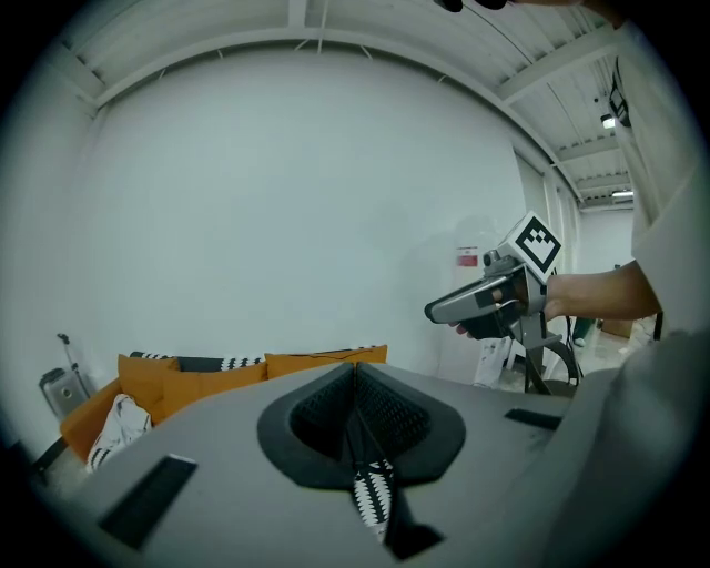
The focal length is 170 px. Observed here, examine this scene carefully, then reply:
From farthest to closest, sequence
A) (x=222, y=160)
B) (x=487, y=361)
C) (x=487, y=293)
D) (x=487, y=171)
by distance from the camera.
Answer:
(x=487, y=171), (x=487, y=361), (x=222, y=160), (x=487, y=293)

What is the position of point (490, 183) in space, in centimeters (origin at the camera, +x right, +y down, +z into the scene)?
(121.4, -88.2, 114.2)

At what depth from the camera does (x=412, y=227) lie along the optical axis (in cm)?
97.2

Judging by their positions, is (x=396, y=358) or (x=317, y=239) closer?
(x=317, y=239)

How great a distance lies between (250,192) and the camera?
2.406 feet

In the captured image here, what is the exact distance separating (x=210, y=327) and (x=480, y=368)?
1607 mm

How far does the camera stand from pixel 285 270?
2.691 ft

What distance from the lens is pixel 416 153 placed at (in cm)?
94.0

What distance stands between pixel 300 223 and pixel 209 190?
0.56 meters

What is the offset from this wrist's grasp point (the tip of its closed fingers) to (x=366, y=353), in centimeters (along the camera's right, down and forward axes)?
(4.7, 30.9, 69.7)

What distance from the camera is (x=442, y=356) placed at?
111.8cm

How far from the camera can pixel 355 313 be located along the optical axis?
93.2 centimetres

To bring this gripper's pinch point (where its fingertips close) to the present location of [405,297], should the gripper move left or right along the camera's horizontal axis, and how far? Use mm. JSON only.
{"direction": "right", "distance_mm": 297}

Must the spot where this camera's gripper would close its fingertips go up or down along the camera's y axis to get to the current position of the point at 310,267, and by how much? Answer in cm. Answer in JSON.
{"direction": "up", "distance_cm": 12.4}

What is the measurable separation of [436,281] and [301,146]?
1.16 metres

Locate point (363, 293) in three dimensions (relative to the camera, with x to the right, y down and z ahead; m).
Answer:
(0.043, 0.067, 0.933)

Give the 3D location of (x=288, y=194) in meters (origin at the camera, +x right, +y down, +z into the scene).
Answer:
(-0.347, -0.454, 0.787)

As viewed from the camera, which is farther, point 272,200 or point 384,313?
point 384,313

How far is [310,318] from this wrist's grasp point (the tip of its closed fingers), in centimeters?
81.7

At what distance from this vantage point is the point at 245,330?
789 millimetres

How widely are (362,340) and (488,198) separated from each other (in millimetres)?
1549

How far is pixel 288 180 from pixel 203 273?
2.199 ft

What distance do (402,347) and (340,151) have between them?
1.26m

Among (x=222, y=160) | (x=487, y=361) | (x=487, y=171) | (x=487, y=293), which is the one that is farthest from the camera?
(x=487, y=171)

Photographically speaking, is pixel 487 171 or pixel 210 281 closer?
pixel 210 281

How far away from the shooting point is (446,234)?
104.2cm

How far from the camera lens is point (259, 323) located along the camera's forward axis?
80.6cm
